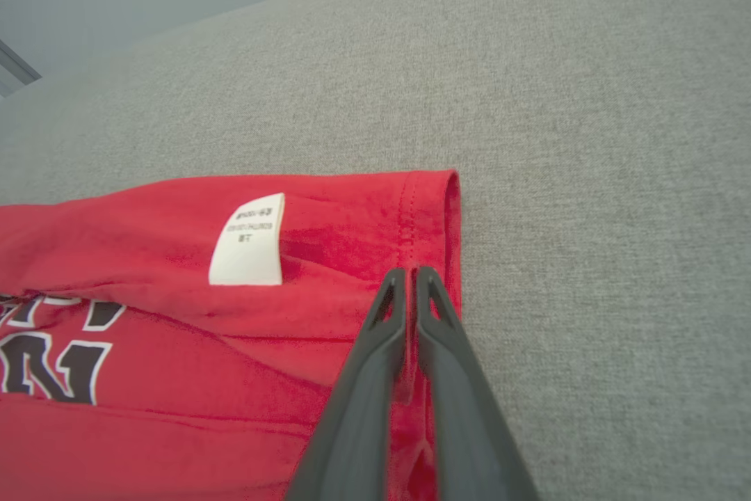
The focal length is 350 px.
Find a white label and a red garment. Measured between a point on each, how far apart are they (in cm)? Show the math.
White label: at (246, 265), depth ≈ 12.2 cm
Red garment: at (202, 367), depth ≈ 13.4 cm
Gap across the image ≈ 4.7 cm
Depth gap = 13.4 - 12.2 = 1.2 cm
Straight-line distance = √(gap across the image² + depth gap²) = √(4.7² + 1.2²) = 4.9 cm
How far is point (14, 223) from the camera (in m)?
0.171
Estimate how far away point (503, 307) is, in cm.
12.6
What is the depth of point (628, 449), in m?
0.099
